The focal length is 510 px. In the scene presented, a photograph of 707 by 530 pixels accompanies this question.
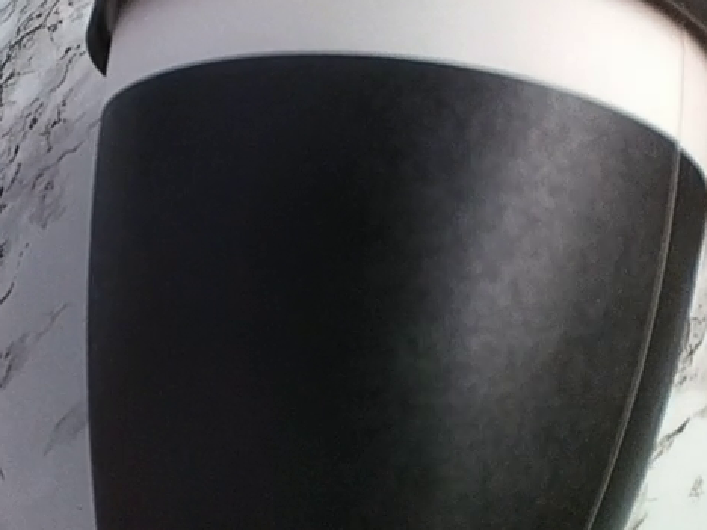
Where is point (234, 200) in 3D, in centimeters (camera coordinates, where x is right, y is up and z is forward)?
(-1.0, 0.5, 4.1)

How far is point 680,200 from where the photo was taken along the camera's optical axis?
1.78 inches

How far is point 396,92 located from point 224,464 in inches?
1.39

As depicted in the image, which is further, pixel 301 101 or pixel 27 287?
pixel 27 287

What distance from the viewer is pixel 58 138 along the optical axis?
4.29 inches

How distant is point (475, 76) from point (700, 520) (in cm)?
15.1

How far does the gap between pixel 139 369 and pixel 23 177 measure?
0.298 feet

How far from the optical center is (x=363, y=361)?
1.56 inches

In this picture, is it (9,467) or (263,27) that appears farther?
(9,467)

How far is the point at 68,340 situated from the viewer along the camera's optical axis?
0.102 meters

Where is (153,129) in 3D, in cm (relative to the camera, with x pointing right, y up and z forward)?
(-1.9, 1.3, 4.5)

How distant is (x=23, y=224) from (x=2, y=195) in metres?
0.011

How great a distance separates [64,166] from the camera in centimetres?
10.8

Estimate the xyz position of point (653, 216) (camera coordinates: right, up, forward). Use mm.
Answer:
(29, 5, 43)

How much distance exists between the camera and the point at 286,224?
0.132 ft

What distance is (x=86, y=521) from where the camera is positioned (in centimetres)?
9.6

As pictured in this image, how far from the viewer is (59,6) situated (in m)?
0.114

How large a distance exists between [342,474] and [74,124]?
11.0cm

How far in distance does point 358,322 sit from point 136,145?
0.028 m

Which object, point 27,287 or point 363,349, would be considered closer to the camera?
point 363,349

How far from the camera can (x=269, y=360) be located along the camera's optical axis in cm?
4.1
